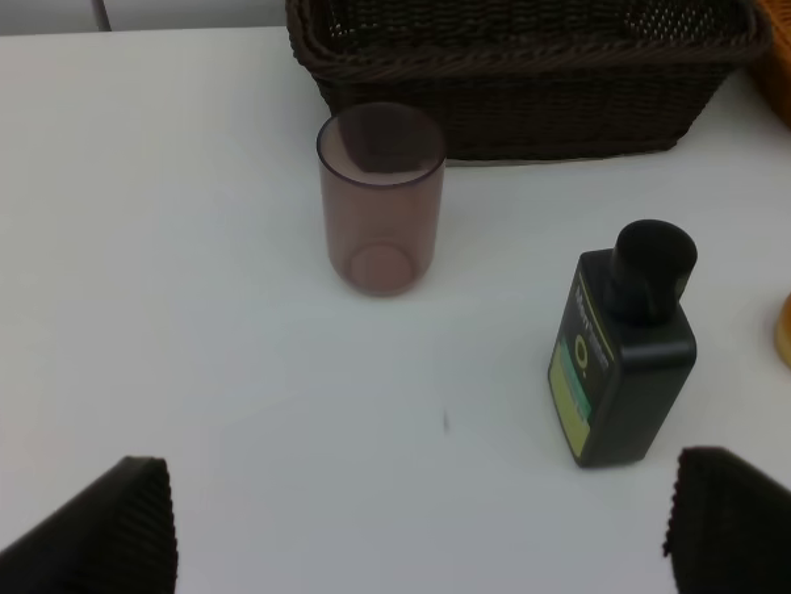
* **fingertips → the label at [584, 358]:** 0.262 metres
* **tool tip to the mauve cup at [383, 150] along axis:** 0.330 metres
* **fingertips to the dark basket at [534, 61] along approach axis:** 0.374 metres
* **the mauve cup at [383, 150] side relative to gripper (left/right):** Left
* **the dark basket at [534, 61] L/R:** Right
